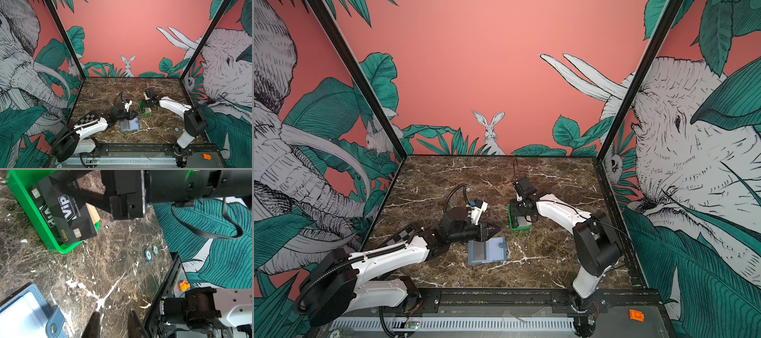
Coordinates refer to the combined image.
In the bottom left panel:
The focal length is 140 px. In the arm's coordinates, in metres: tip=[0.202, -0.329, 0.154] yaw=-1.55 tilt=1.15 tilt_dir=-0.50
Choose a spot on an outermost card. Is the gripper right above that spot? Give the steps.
Outermost card: pixel (71, 216)
Going straight down, the gripper lands at: (28, 316)
Offset right in the image ≈ 0.005 m
Offset up in the image ≈ 0.109 m
Image right, in the arm's axes = (cos(yaw), sin(yaw)) = (cos(-1.55), sin(-1.55)) = (0.021, -1.000)
Image up, in the arm's axes = (-sin(yaw), cos(yaw)) = (1.000, 0.021)
Move = offset right × image right + offset up × image up = 0.005 × (0.021, -1.000) + 0.109 × (1.000, 0.021) = (0.109, -0.003) m
Target = tip + move = (0.202, -0.329) + (0.109, -0.003) = (0.311, -0.332) m
Distance to move = √(0.109² + (-0.003)²) = 0.109 m
Lined up (within 0.02 m)? 0.109 ≥ 0.02, so no
